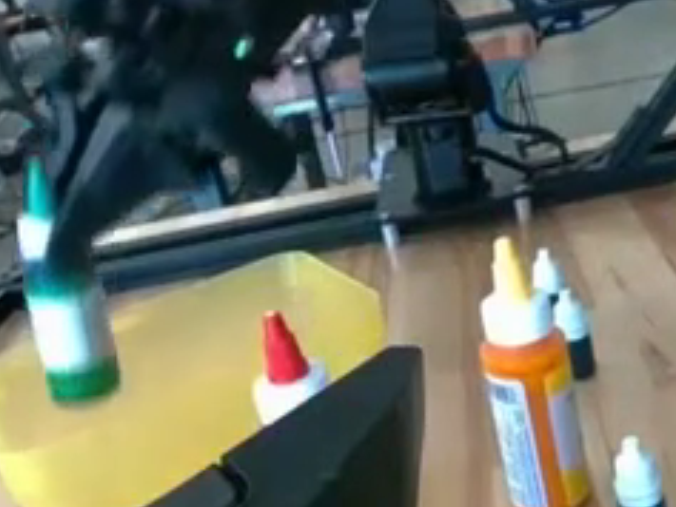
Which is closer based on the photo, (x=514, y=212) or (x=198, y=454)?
(x=198, y=454)

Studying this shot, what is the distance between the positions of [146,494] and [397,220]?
0.342 meters

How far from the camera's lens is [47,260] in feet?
1.558

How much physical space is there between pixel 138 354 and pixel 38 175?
0.122m

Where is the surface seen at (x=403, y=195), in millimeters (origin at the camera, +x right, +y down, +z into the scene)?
(56, -49, 773)

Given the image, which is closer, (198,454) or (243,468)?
(243,468)

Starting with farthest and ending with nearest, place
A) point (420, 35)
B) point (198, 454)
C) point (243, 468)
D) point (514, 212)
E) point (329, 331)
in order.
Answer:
1. point (514, 212)
2. point (420, 35)
3. point (329, 331)
4. point (198, 454)
5. point (243, 468)

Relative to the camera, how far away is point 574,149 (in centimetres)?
80.3

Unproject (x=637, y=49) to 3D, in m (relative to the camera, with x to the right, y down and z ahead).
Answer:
(1.279, -0.880, 3.797)

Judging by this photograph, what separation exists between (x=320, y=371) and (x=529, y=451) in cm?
9.1

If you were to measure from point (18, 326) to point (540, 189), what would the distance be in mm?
427

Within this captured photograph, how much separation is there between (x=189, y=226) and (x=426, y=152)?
0.252m

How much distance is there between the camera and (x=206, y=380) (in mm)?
455

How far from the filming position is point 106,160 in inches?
18.30

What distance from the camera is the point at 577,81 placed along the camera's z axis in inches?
145.75

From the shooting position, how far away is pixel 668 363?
472 mm

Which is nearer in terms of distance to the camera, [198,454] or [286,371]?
[286,371]

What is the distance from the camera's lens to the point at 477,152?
76.2 centimetres

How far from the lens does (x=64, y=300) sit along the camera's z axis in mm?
478

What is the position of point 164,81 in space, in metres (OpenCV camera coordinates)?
(-0.078, -0.081, 0.454)

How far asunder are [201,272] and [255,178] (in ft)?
1.181

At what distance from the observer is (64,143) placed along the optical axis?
1.594 ft

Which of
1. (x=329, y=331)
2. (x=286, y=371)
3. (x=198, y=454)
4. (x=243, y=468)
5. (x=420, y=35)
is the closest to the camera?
(x=243, y=468)
